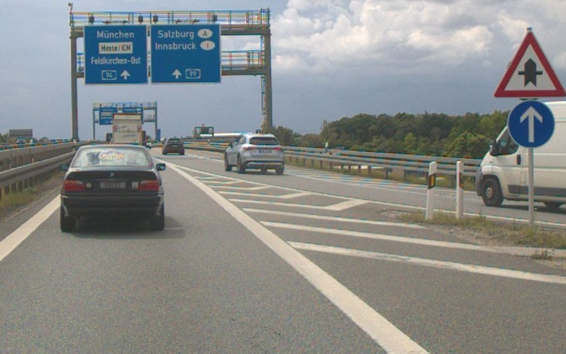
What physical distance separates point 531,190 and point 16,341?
59.3ft

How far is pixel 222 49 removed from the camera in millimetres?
76128

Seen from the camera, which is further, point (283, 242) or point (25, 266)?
point (283, 242)

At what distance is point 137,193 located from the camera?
14.9 meters

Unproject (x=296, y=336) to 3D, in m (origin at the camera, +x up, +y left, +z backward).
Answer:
(-1.19, -0.09, -8.20)

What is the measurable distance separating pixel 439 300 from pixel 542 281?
1.84 metres

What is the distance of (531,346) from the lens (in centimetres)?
780

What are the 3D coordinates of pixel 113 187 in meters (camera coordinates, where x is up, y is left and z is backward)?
(-0.15, 2.47, -14.85)

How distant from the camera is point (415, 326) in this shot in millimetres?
8562

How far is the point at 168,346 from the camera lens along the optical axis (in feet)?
25.3

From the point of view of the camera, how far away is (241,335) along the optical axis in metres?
8.17

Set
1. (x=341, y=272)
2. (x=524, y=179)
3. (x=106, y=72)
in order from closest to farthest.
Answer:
(x=341, y=272), (x=524, y=179), (x=106, y=72)

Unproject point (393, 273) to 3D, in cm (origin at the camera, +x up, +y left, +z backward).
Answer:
(-102, -122, -1175)

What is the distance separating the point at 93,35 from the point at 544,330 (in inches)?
2716

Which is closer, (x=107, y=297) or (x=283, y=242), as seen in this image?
(x=107, y=297)

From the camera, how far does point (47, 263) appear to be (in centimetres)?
1241

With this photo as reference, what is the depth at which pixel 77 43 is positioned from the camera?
7526 cm

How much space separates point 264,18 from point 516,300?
228 ft

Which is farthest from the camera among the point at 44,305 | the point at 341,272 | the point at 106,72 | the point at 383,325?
the point at 106,72

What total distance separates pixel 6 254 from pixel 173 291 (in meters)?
3.87

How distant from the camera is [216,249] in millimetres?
14012

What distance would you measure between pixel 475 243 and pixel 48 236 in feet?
20.9

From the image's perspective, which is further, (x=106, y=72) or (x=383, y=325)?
(x=106, y=72)
